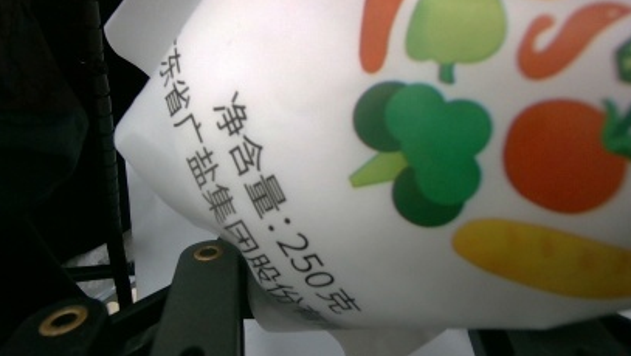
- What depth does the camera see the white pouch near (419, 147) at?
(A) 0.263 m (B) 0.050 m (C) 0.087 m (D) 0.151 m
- B
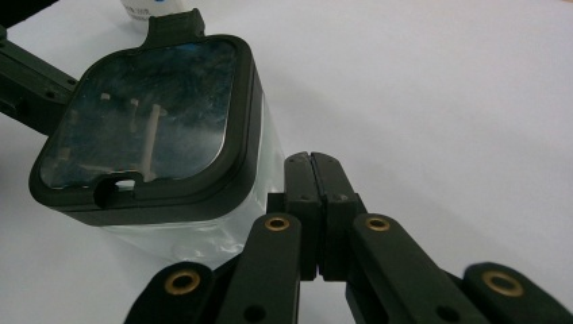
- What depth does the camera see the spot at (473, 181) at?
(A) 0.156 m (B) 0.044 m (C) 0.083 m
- A
